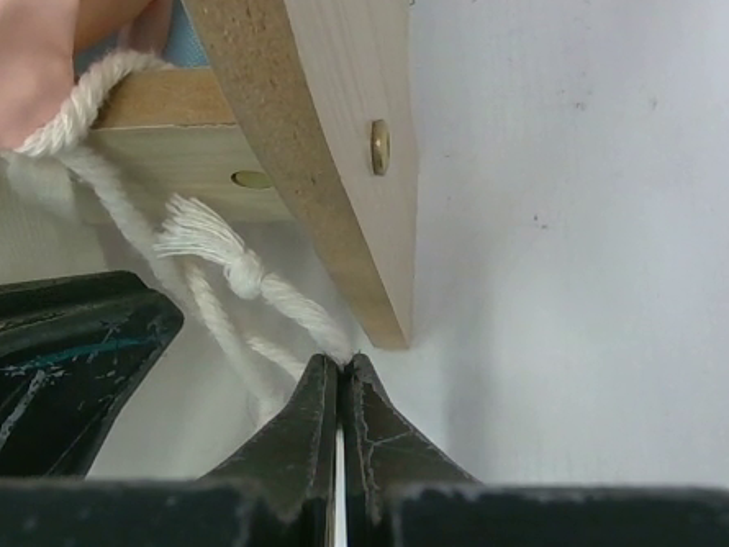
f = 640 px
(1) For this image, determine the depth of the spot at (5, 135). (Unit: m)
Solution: Depth: 0.105 m.
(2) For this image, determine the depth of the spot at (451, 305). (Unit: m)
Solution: Depth: 0.219 m.
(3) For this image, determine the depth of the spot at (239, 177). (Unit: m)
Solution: Depth: 0.134 m.
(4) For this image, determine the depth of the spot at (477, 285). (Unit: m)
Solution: Depth: 0.220 m.
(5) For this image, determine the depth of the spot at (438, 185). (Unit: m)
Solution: Depth: 0.234 m.
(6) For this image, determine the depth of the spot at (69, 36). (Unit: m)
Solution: Depth: 0.104 m.
